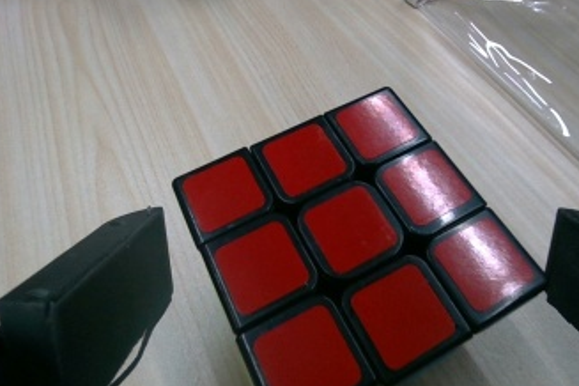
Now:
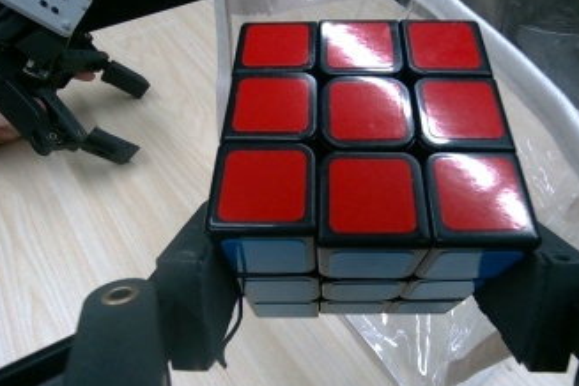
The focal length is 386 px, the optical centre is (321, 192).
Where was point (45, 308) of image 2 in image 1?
[116, 163]
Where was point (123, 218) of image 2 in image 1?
[240, 43]
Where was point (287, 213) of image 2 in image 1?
moved
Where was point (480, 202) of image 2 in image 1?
moved
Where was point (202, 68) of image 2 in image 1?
out of view
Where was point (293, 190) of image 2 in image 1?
moved
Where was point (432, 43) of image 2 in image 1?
moved
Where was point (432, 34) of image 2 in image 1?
moved
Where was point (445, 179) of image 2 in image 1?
moved
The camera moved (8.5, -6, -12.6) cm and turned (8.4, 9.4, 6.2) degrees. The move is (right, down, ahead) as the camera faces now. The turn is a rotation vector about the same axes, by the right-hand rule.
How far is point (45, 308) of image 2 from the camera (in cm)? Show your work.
In image 1: (116, 163)
Lens distortion: small
With the camera's turn undone = (116, 163) rotated by (-8.4, -9.4, -6.2) degrees = (26, 248)
Parallax in y = 248 - 308 = -60 px
Pixels from centre = 248 - 192 = 56 px
Depth = (focal length × move down - pixels from centre × move ahead) / parallax = (386 × (-6) - 56 × (-12.6)) / (-60) = (-2316 - (-705.6)) / (-60) = -1610.4 / (-60) = 26.8 cm
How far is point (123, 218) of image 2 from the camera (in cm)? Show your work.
In image 1: (240, 43)
Lens distortion: small
With the camera's turn undone = (240, 43) rotated by (-8.4, -9.4, -6.2) degrees = (163, 112)
Parallax in y = 112 - 218 = -106 px
Pixels from centre = 112 - 192 = -80 px
Depth = (focal length × move down - pixels from centre × move ahead) / parallax = (386 × (-6) - (-80) × (-12.6)) / (-106) = (-2316 - 1008) / (-106) = -3324 / (-106) = 31.4 cm
